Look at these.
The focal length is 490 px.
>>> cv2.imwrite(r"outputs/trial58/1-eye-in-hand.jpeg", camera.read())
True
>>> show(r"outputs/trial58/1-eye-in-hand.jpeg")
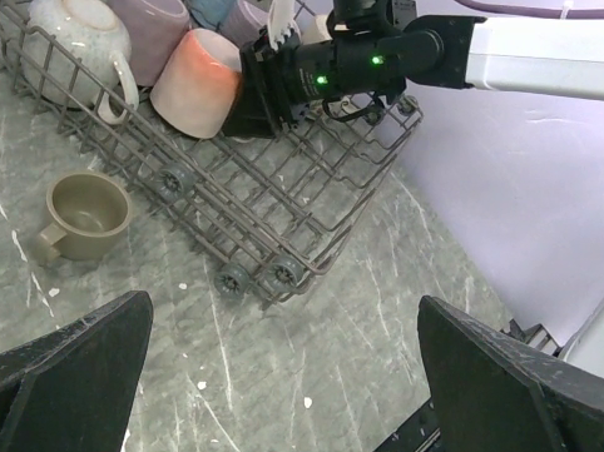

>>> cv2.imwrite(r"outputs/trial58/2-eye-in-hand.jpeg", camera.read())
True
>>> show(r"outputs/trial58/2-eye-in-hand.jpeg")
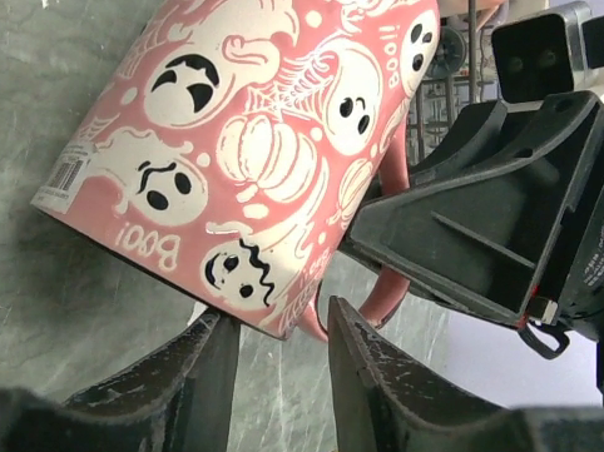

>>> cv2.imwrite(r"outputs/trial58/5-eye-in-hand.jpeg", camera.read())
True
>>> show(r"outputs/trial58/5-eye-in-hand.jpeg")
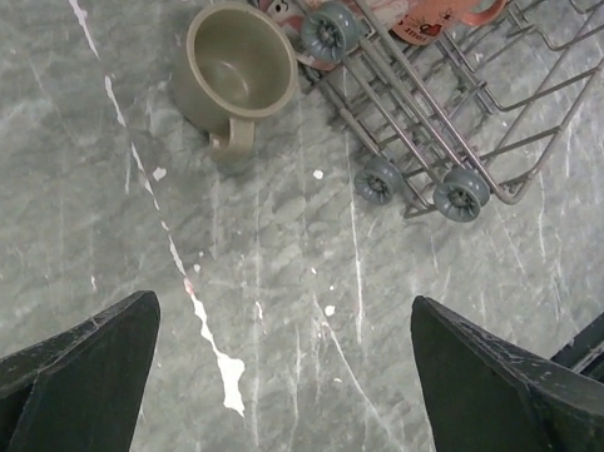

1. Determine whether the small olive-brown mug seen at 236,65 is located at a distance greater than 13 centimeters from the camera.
yes
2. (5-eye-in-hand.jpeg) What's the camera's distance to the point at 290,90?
The point at 290,90 sits about 28.3 centimeters away.
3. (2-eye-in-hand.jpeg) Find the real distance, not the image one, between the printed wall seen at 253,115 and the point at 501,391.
I'd say 76.7 centimeters.
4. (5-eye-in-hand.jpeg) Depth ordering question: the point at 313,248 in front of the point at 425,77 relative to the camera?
yes
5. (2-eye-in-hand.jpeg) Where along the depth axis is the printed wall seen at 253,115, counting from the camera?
I'd say 12.2 centimeters.
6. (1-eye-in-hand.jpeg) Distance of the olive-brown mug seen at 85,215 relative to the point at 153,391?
Roughly 16.4 centimeters.
